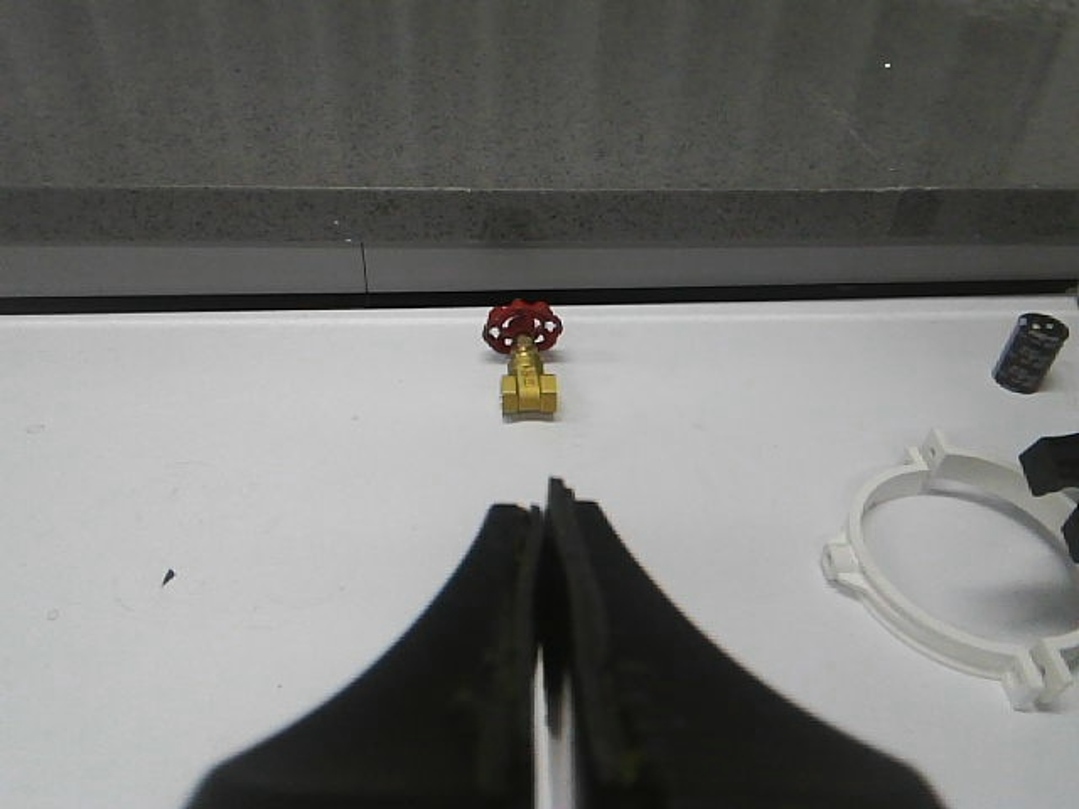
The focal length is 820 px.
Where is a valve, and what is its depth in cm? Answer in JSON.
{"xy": [523, 329], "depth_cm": 53.5}
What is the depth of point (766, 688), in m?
0.073
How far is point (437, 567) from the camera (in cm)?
42.1
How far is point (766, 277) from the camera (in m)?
0.618
